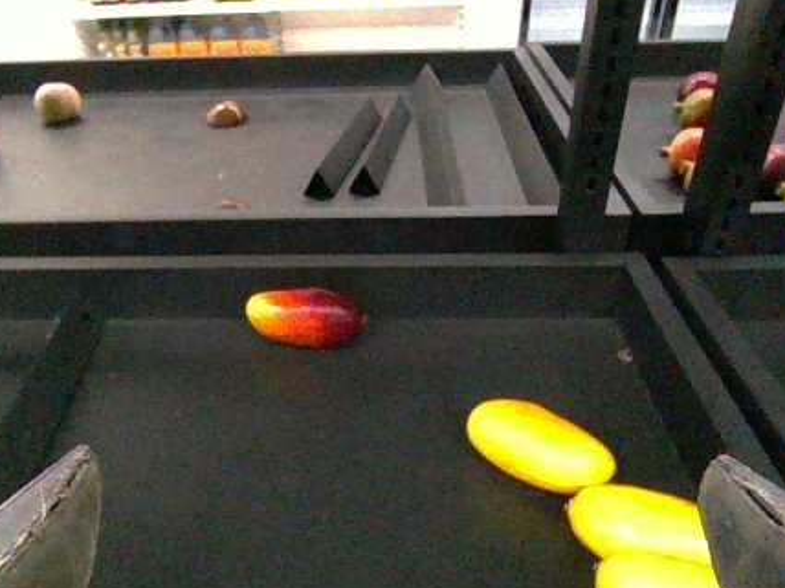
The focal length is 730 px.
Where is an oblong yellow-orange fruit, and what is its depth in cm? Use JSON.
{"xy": [545, 451], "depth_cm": 59.7}
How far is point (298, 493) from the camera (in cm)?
62.8
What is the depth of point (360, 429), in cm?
68.7
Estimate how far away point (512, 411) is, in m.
0.635
